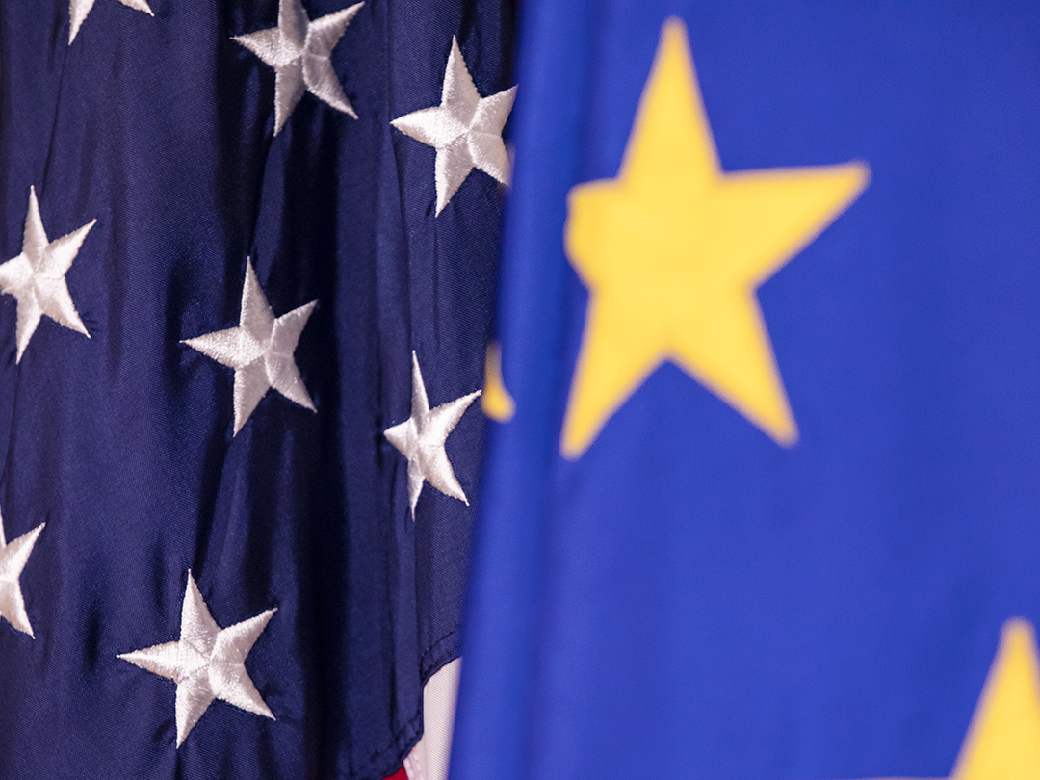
| sensor-to-white embroidered star at (461, 130) distance | 418 mm |
| the white embroidered star at (461, 130) len | 63 mm |
